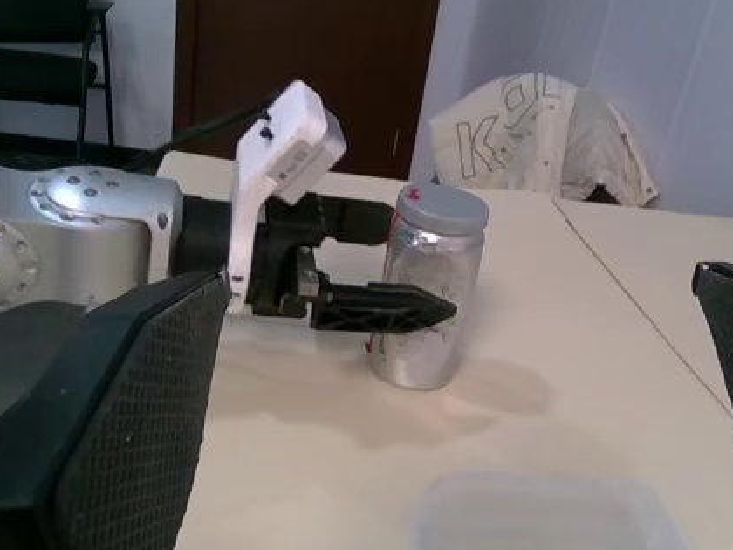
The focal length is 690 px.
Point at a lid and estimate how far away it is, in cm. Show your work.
Pixel: (442, 208)
Edges: (399, 201), (488, 219)
Span in the image = √((488 - 399)² + (219 - 201)²) = 91 px
Physical span ≈ 5.1 cm
Depth = focal length · physical span / span in the image = 690 · 5.1 / 91 = 38.7 cm
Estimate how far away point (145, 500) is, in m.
0.070
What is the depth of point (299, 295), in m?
0.333
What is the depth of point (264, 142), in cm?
32.1
